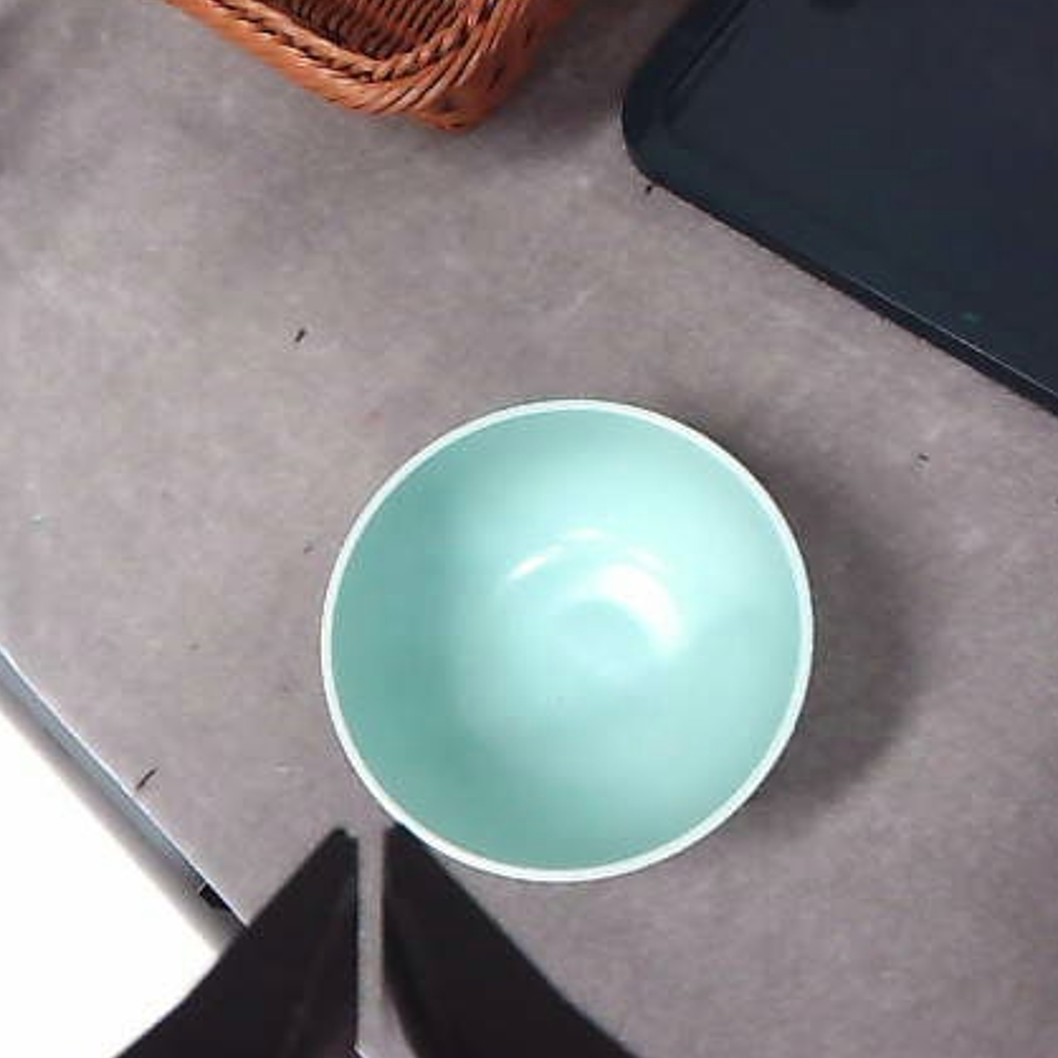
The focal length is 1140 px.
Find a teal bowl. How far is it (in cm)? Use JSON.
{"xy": [565, 618], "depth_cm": 33.4}
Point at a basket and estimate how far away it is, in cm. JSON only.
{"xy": [436, 56], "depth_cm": 32.2}
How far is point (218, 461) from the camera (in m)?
0.390
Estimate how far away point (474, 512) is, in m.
0.319
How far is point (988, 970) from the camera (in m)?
0.276
